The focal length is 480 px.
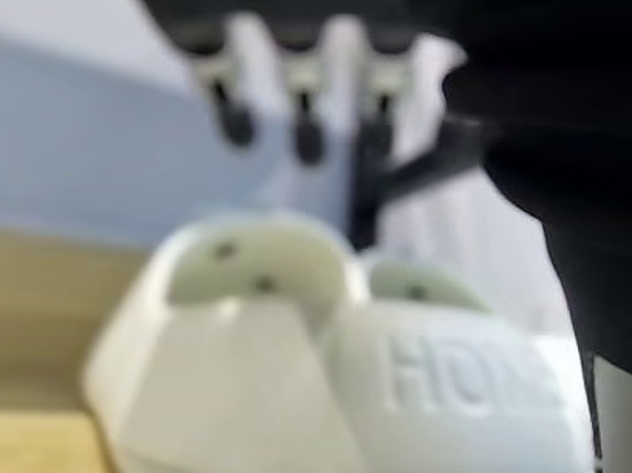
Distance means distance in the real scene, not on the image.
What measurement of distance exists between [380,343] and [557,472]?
62 millimetres

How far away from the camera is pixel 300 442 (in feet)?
0.401

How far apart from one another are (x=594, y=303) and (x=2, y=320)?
1.024 ft

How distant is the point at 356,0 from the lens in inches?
3.46

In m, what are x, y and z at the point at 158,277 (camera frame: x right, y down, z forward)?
(-0.054, 0.014, 0.175)

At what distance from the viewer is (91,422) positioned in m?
0.161

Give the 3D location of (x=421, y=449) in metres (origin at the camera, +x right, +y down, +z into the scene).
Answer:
(0.027, 0.055, 0.123)

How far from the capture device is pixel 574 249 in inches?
3.24

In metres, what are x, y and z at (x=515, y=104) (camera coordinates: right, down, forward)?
(0.028, -0.019, 0.066)

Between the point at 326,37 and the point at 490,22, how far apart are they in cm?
8.1

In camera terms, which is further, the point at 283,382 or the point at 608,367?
the point at 283,382

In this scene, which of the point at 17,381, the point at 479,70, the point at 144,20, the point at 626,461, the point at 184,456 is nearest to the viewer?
the point at 479,70

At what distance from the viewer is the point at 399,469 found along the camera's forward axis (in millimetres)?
120

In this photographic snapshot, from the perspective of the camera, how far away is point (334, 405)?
0.413 ft

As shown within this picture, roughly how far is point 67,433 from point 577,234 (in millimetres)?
152

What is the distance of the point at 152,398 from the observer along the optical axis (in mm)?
139

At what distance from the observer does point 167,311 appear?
0.504 feet

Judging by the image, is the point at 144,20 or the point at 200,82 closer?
the point at 200,82

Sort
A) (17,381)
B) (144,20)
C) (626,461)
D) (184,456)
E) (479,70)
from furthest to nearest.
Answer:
(144,20) > (17,381) > (184,456) > (626,461) > (479,70)

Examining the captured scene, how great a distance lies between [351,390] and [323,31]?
92 mm

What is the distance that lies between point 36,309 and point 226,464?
0.748ft

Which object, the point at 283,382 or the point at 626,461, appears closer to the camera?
the point at 626,461

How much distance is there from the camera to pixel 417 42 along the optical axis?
0.429 ft
